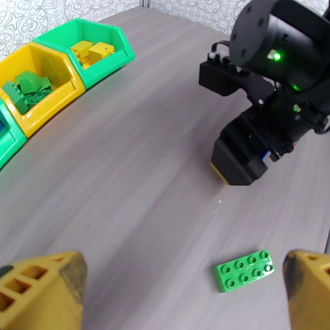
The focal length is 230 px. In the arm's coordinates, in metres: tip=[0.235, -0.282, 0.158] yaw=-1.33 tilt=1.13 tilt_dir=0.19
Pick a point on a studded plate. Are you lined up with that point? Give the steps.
Studded plate: at (244, 269)
Spot straight below the gripper: (163, 288)
Gap right in the picture ≈ 0.083 m
Gap up in the picture ≈ 0.017 m
Picture right, in the arm's axes = (cos(yaw), sin(yaw)) = (cos(-1.33), sin(-1.33)) = (0.238, -0.971)
Picture up, in the arm's axes = (-sin(yaw), cos(yaw)) = (0.971, 0.238)
Move = gap right · picture right + gap up · picture up = 0.083 · (0.238, -0.971) + 0.017 · (0.971, 0.238) = (0.036, -0.077) m
Target = tip + move = (0.235, -0.282) + (0.036, -0.077) = (0.271, -0.359) m
Length of the move = √(0.036² + (-0.077)²) = 0.085 m
Lined up (within 0.02 m)? 0.085 ≥ 0.02, so no
